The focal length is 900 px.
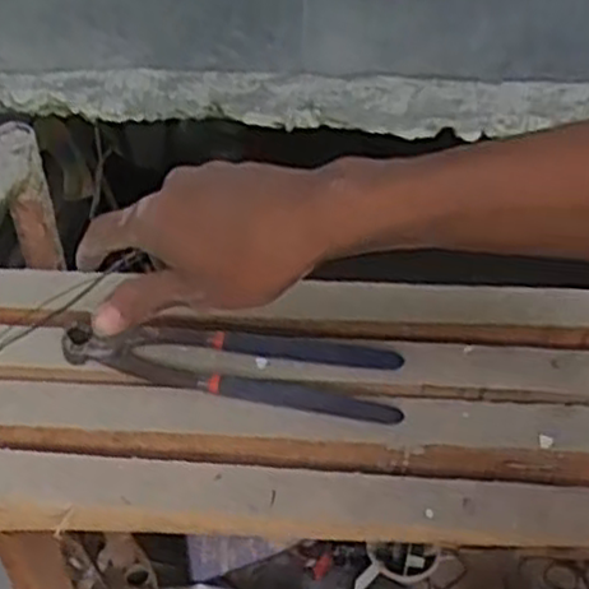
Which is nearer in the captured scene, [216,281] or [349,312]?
[216,281]

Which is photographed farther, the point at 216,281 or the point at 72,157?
the point at 72,157

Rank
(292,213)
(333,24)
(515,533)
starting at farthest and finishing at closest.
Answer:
1. (333,24)
2. (515,533)
3. (292,213)

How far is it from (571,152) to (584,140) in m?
0.014

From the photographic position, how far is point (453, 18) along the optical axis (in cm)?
76.3

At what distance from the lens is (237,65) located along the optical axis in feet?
2.685

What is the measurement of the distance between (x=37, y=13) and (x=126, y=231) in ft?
1.446

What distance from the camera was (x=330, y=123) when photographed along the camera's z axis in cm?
86.5

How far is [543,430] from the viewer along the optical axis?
0.587 metres

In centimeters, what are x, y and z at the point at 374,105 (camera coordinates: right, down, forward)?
(7.2, -17.2, 83.9)

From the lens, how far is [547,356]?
2.043ft

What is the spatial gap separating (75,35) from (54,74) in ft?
0.151

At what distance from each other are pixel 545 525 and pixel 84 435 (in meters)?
0.296

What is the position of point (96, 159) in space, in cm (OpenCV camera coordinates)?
(-61.4, -41.5, 278.1)

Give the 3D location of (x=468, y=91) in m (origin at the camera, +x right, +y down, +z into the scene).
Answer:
(0.157, -0.184, 0.842)

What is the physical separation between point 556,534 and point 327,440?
15.2cm

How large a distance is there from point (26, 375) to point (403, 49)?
17.08 inches

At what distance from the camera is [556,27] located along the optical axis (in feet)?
2.514

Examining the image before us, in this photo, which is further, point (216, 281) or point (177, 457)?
point (177, 457)

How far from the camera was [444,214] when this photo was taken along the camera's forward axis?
1.223 ft

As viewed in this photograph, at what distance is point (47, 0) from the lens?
30.51 inches

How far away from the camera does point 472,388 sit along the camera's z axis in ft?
1.987

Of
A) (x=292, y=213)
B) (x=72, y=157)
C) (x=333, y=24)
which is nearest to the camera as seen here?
(x=292, y=213)
